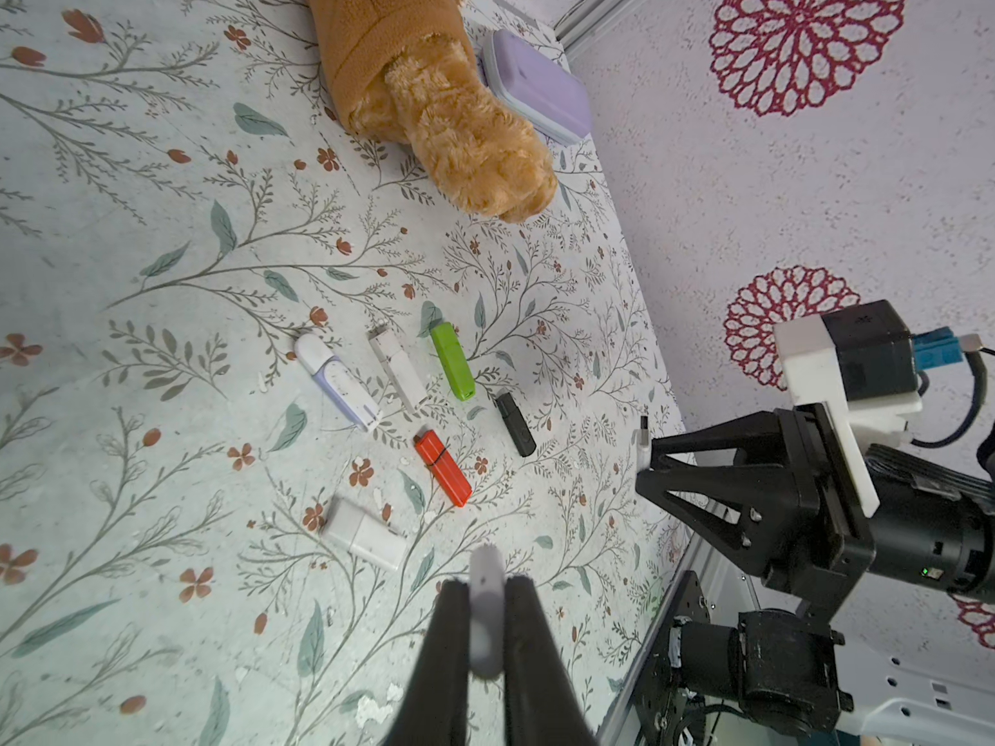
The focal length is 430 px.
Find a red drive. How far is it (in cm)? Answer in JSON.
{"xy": [431, 449], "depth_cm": 31.0}
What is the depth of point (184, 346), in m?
0.221
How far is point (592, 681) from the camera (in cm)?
38.7
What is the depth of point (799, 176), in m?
0.600
